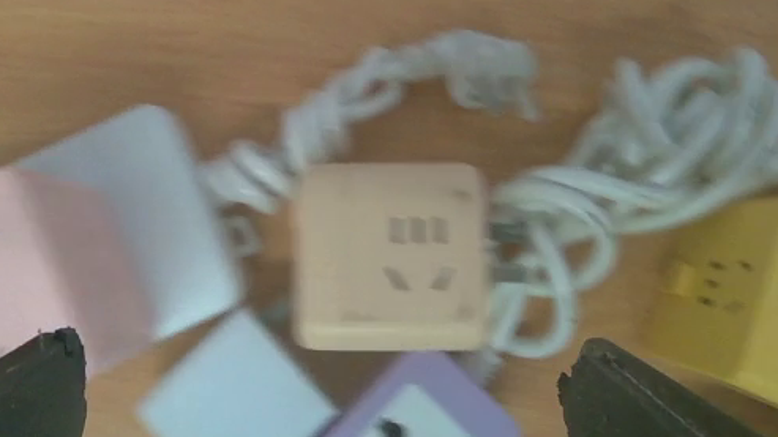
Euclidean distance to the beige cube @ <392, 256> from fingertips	9.4 centimeters.
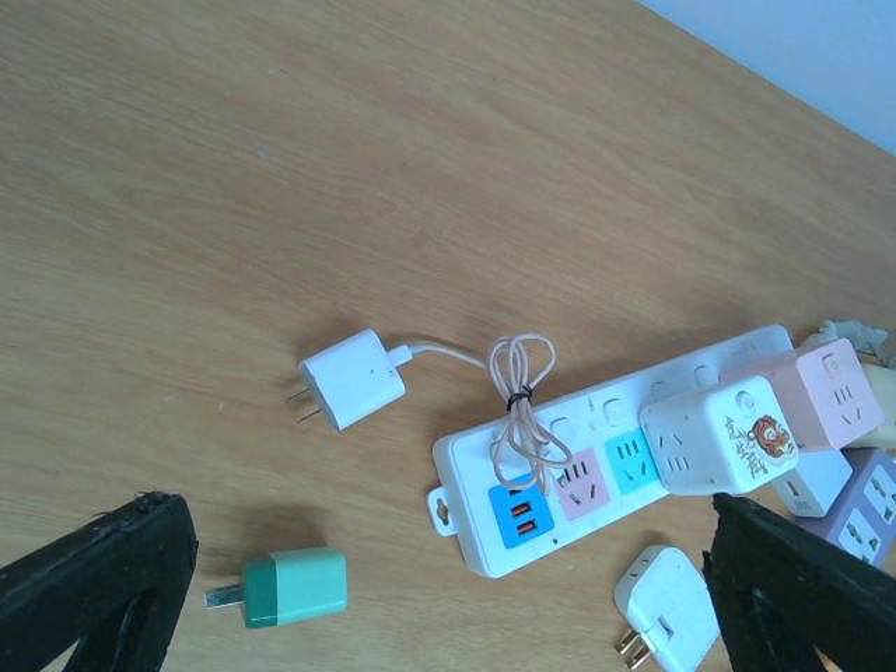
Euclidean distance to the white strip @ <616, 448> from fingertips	26.5 centimeters.
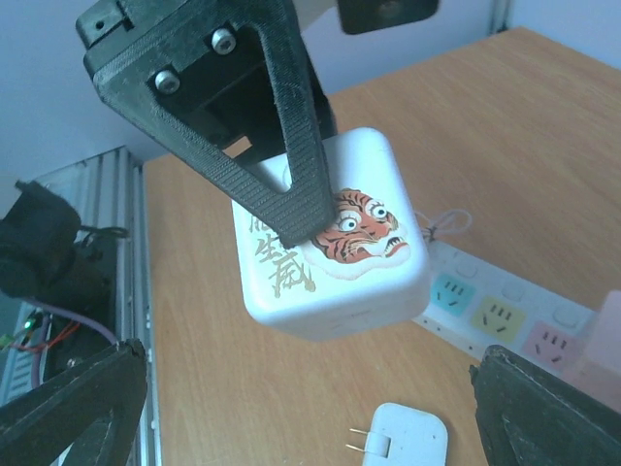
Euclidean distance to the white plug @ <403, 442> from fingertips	23.3 centimeters.
